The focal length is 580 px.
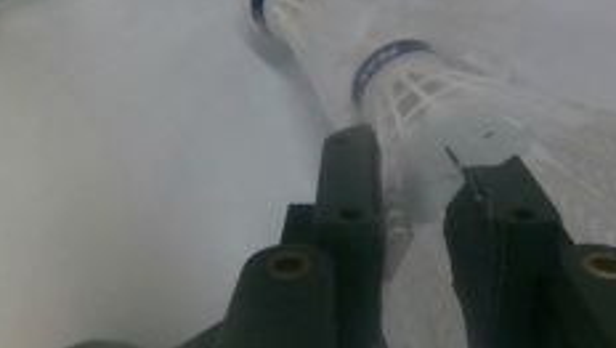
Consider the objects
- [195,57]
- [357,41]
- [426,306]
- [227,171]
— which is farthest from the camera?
[195,57]

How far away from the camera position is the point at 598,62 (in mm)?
158

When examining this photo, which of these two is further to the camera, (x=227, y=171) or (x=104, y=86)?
(x=104, y=86)

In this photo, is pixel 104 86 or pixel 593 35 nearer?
pixel 593 35

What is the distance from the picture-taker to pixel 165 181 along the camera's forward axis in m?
0.169

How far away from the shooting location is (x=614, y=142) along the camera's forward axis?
131 mm

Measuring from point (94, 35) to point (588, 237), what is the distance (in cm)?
16.7

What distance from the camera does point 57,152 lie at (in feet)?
0.596

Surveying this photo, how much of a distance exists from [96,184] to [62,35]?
64mm

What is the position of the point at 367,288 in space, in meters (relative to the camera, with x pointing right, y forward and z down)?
(0.008, 0.078, 0.015)

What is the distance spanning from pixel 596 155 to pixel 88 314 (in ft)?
0.433

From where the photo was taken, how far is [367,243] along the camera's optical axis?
0.076m

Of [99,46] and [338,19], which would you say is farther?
[99,46]

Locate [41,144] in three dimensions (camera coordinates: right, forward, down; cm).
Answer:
(-8.1, 18.4, -0.9)

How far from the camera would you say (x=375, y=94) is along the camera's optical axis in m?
0.129

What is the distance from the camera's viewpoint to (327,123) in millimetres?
167

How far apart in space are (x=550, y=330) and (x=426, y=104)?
0.055 metres

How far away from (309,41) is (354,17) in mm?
14

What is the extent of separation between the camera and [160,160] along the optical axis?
0.567 ft

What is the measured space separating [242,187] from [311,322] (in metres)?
0.104

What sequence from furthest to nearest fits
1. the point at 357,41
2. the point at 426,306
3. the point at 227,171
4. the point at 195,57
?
the point at 195,57
the point at 227,171
the point at 357,41
the point at 426,306

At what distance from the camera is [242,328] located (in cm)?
6.2

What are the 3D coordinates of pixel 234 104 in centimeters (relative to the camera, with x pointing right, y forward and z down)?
(-2.2, 17.6, -2.1)
